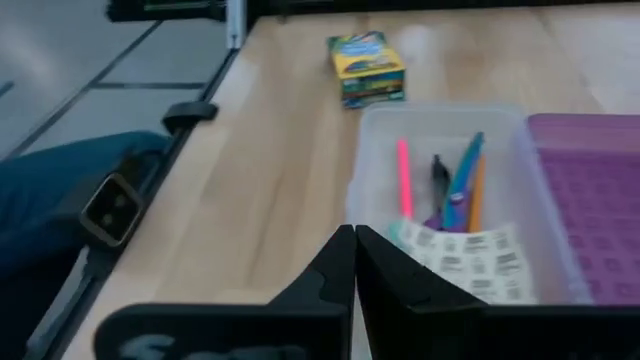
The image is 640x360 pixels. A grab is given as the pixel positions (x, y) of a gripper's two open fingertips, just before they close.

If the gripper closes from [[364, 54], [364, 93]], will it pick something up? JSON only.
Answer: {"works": false, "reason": "too_narrow"}

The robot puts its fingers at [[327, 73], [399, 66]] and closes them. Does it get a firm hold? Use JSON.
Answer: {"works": true}

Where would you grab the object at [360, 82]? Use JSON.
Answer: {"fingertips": [[330, 83], [407, 78]]}

